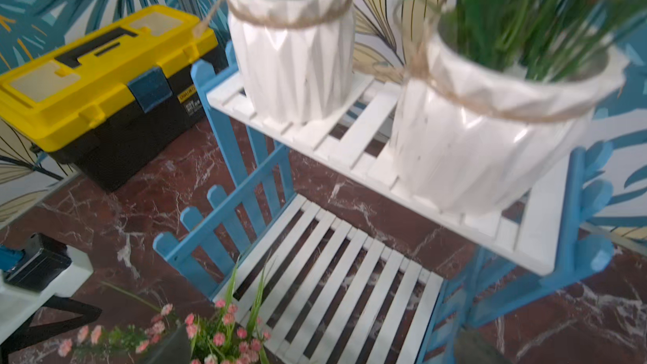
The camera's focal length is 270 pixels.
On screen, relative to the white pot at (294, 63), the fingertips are lower.
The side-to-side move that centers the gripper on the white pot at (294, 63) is 1.9 cm to the left.
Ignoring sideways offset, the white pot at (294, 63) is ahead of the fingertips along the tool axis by 12.3 cm.
